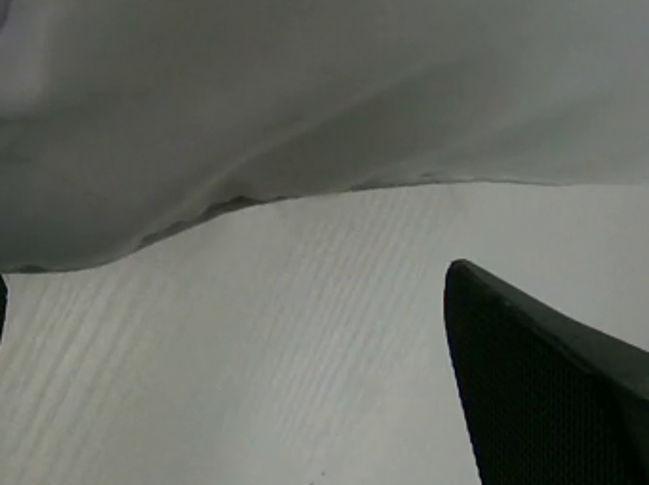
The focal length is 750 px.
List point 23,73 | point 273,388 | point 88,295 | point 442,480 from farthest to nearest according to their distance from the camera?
point 442,480, point 273,388, point 88,295, point 23,73

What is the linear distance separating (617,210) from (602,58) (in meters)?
0.055

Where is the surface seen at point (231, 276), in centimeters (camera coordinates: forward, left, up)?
(20.4, 2.6, -0.9)

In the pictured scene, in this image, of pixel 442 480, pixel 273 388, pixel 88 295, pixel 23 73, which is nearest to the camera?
pixel 23 73

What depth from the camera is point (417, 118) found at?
218 millimetres

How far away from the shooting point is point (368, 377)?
0.238m

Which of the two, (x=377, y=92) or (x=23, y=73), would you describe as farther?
(x=377, y=92)

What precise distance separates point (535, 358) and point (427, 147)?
0.396 ft

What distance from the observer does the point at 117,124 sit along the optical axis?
17.5 centimetres

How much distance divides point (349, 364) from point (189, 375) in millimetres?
52

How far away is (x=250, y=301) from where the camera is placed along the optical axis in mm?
209

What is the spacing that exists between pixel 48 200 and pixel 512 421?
0.374 ft

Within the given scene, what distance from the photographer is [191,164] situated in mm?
187

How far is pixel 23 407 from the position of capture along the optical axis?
0.608ft

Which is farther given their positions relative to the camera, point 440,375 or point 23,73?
point 440,375

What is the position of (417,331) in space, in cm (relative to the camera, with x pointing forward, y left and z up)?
(24.2, -2.8, -2.8)

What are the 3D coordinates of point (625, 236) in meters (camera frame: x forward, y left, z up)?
(0.276, -0.104, 0.003)

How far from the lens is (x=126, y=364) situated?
7.72 inches

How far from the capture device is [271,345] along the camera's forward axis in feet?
0.711

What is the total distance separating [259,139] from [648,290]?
0.561 feet

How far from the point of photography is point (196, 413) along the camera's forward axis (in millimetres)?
211

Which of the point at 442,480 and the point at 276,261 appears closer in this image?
the point at 276,261

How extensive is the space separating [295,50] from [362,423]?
0.119 metres
